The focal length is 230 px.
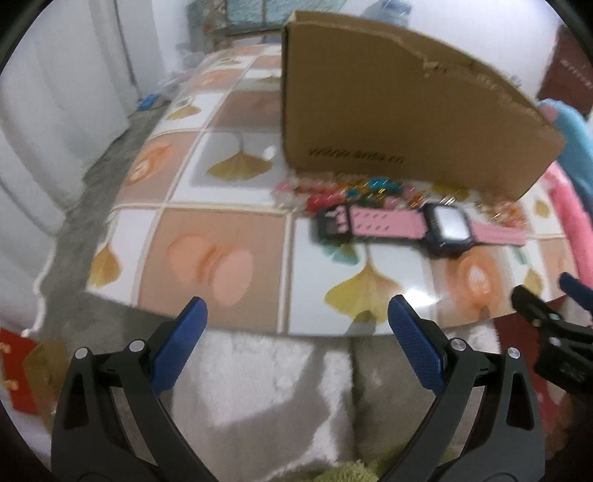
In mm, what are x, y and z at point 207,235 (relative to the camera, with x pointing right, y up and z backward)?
(-65, 1, -152)

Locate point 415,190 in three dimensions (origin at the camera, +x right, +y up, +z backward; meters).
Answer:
(0.104, 0.042, -0.183)

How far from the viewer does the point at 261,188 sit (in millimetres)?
176

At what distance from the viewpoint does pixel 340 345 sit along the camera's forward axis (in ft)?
0.40

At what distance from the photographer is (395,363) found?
11.4 centimetres

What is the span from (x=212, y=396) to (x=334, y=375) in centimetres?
7.2

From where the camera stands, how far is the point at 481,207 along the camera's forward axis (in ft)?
0.60

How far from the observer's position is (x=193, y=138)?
207 millimetres

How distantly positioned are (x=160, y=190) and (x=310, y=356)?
0.577ft

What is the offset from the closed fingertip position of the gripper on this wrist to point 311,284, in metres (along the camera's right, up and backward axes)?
(0.008, 0.005, -0.009)

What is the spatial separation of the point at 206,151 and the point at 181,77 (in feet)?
4.53

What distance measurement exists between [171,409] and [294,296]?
10.9 centimetres

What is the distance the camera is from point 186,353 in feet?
0.27

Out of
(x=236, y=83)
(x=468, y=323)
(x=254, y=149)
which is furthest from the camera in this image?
(x=236, y=83)

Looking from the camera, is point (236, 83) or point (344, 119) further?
point (236, 83)

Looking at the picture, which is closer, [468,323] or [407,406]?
[407,406]

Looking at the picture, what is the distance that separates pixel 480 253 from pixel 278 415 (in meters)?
0.20

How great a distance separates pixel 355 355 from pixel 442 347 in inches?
2.48

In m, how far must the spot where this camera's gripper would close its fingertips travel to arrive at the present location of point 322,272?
0.02

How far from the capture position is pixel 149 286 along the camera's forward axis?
0.13 metres

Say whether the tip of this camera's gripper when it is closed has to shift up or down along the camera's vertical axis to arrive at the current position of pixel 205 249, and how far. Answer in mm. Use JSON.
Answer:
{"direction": "up", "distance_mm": 26}

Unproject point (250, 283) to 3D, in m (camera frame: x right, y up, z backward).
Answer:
(-0.030, -0.029, -0.137)

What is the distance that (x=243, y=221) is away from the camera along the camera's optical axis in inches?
6.28

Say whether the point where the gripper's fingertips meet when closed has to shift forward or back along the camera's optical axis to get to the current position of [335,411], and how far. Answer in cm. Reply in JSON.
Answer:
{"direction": "back", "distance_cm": 3.1}

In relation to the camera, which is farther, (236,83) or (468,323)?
(236,83)

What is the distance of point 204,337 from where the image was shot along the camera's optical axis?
11.7 cm

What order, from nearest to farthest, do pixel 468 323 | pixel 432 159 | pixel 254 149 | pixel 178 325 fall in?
pixel 178 325, pixel 468 323, pixel 432 159, pixel 254 149
